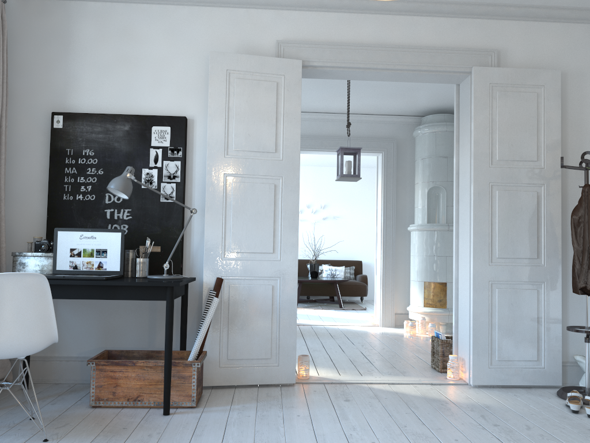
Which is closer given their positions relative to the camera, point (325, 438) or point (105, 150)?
point (325, 438)

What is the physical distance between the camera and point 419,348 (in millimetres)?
5249

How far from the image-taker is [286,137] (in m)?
3.68

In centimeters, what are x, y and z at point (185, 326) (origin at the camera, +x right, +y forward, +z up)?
(-74, 346, -64)

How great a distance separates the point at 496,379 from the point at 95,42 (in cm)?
380

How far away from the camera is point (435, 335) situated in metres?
4.33

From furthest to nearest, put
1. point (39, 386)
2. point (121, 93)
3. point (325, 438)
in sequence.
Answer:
point (121, 93), point (39, 386), point (325, 438)

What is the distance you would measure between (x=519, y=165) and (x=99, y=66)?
3158mm

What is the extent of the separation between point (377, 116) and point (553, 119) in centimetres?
320

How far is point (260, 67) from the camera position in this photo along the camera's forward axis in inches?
144

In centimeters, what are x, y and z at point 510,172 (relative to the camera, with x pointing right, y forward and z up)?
(159, 376, 43)

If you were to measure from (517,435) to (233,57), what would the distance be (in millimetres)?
2962

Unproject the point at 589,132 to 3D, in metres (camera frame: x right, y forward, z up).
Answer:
(2.24, 3.89, 0.75)

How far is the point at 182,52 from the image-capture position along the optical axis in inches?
148

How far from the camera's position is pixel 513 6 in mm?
3802

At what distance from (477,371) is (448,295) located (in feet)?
8.52

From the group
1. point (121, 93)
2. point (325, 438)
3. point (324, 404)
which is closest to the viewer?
point (325, 438)

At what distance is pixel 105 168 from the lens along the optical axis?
363 centimetres

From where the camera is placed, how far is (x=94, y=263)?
328cm

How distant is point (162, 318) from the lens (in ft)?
12.0

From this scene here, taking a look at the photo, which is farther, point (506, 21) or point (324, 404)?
point (506, 21)

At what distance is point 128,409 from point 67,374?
843mm
